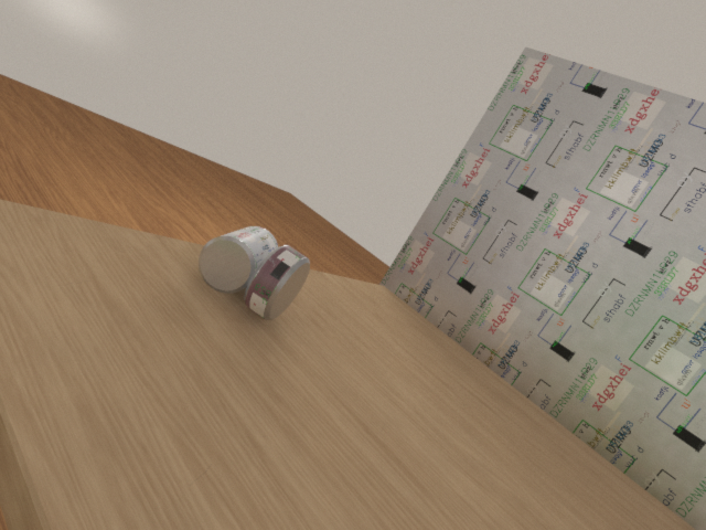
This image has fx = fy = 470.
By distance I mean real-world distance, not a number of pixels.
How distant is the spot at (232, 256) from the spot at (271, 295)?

2.7 inches

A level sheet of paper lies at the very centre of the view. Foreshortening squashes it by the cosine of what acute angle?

79 degrees

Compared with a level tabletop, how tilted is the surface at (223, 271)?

90 degrees

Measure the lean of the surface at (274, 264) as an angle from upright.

37 degrees

